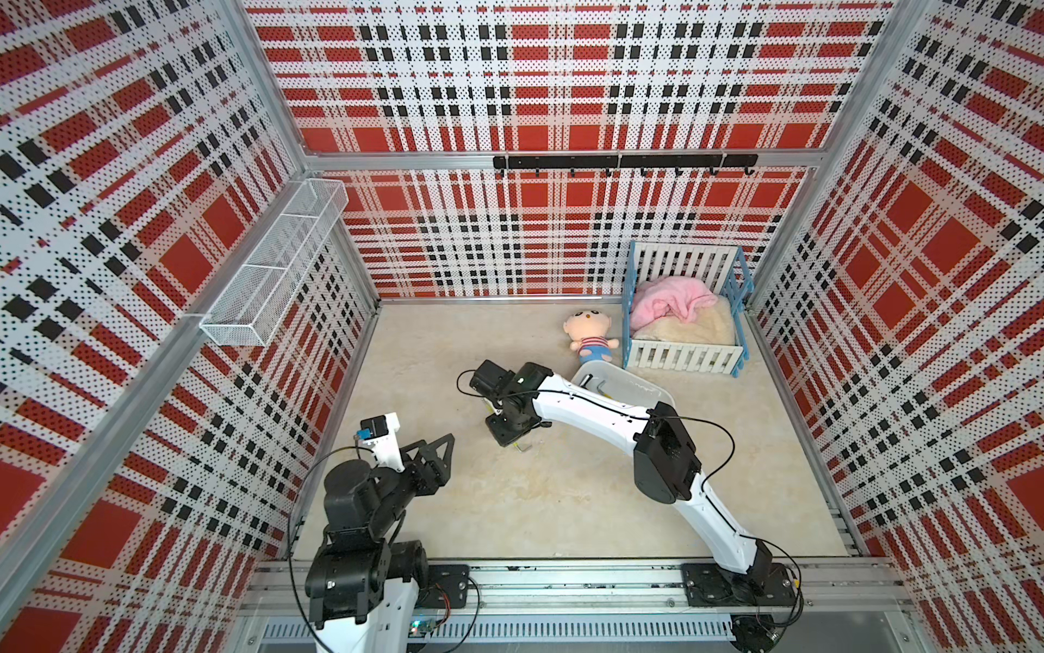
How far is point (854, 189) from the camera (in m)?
0.86
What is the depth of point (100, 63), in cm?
51.1
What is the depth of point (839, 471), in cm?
91.4
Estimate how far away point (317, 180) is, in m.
0.93
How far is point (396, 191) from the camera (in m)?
1.00
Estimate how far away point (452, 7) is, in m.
0.71
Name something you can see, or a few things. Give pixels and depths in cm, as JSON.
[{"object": "white wire mesh shelf", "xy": [247, 312], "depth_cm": 69.5}, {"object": "pink fleece blanket", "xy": [656, 296], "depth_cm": 101.9}, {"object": "cream fluffy blanket", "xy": [715, 325], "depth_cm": 105.9}, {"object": "plush doll pink head", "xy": [587, 330], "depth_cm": 106.8}, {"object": "aluminium base rail", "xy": [476, 608], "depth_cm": 72.2}, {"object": "blue white toy crib", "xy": [684, 305], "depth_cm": 101.5}]
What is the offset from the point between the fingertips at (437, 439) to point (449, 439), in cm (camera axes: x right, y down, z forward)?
2.8, -0.6, -2.8
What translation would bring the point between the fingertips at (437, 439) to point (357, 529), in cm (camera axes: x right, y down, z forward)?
-4.4, 6.0, -20.7
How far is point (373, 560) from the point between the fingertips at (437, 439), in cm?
23.6
